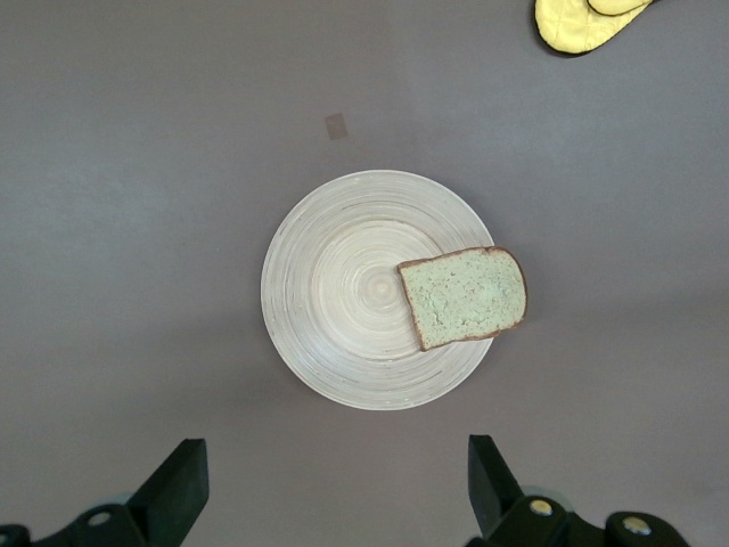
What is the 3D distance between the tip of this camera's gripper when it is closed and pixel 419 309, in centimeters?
39.6

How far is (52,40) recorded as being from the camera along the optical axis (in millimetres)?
553

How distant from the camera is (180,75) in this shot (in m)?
0.55

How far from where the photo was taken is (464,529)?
2.061ft

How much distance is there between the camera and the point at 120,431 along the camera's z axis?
0.62 meters

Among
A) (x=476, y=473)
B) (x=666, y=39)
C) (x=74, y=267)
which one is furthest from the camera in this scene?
(x=74, y=267)

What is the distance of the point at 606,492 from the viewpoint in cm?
61.1

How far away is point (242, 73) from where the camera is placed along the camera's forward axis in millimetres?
551

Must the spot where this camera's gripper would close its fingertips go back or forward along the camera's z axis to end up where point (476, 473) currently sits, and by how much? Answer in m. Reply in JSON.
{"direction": "back", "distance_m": 0.025}

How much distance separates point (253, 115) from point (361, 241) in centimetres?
21.0

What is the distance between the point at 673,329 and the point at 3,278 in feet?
2.96

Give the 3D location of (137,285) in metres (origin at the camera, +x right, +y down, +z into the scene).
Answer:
(-0.312, 0.009, 0.594)

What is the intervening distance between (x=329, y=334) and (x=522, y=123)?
36.1cm

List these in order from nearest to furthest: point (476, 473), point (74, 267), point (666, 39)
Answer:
1. point (476, 473)
2. point (666, 39)
3. point (74, 267)

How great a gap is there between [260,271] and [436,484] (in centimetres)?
38.6

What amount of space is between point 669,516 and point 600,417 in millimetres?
178

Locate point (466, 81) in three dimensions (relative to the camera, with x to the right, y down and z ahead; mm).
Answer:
(122, -243, 543)

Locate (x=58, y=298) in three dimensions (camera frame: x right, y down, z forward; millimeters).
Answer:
(-424, 27, 599)

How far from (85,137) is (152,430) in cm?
40.7

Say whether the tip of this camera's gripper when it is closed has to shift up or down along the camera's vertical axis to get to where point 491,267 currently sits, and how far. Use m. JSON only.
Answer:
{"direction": "up", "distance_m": 0.075}

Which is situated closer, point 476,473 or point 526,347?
point 476,473

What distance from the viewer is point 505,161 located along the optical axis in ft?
1.82

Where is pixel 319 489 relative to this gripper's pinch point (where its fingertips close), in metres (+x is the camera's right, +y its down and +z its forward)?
(-0.059, 0.239, 0.464)

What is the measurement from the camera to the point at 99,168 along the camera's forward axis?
57.2cm

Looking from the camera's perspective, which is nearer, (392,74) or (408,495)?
(392,74)

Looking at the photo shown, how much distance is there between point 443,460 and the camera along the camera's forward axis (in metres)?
0.62

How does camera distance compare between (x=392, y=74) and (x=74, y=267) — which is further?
(x=74, y=267)
